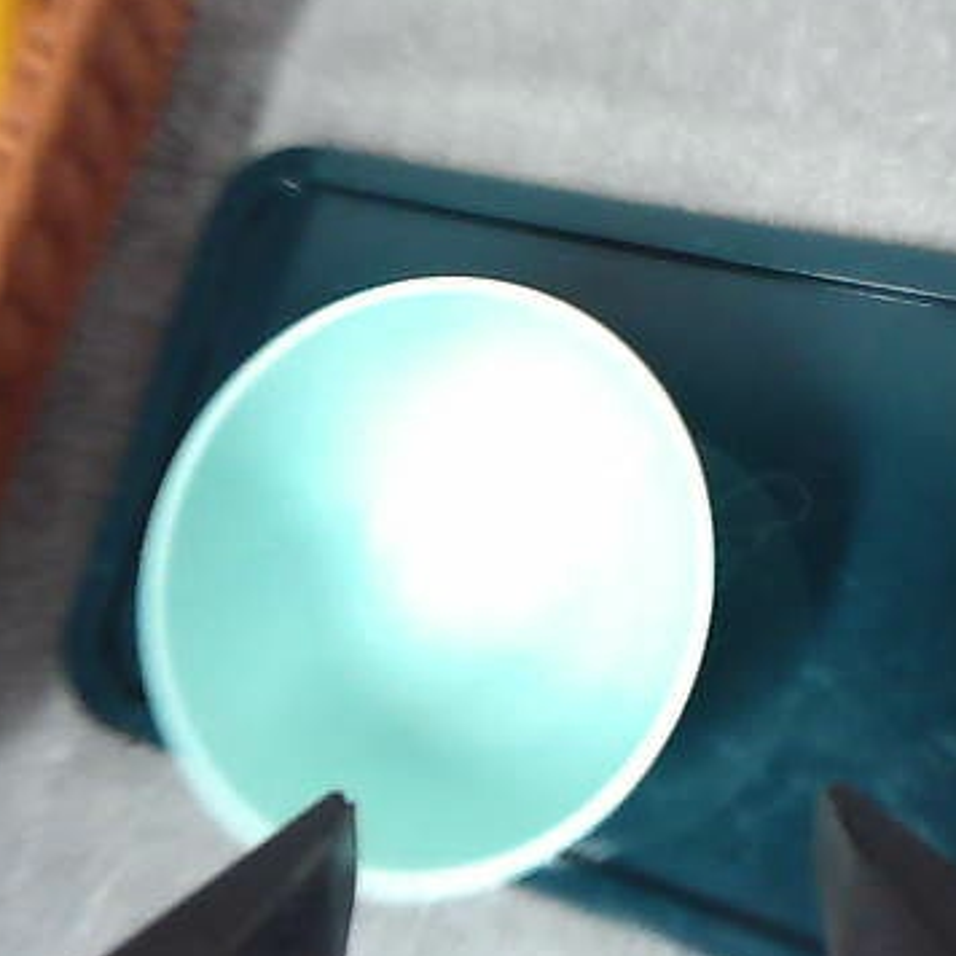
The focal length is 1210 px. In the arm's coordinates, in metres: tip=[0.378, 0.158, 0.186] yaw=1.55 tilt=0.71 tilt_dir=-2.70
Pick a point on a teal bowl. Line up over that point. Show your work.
Teal bowl: at (425, 597)
Going straight down, the gripper lands at: (829, 843)
Error right in the picture ~ -0.094 m
Error up in the picture ~ 0.057 m
Picture right, in the arm's axes = (cos(yaw), sin(yaw)) = (cos(1.55), sin(1.55)) = (0.021, 1.000)
Picture up, in the arm's axes = (-sin(yaw), cos(yaw)) = (-1.000, 0.021)
Move = error right * picture right + error up * picture up = -0.094 * (0.021, 1.000) + 0.057 * (-1.000, 0.021) = (-0.059, -0.093) m
New position = tip + move = (0.378, 0.158) + (-0.059, -0.093) = (0.319, 0.065) m
Distance to move = sqrt((-0.059)**2 + (-0.093)**2) = 0.110 m
Already lined up (within 0.02 m)? 0.110 >= 0.02, so no
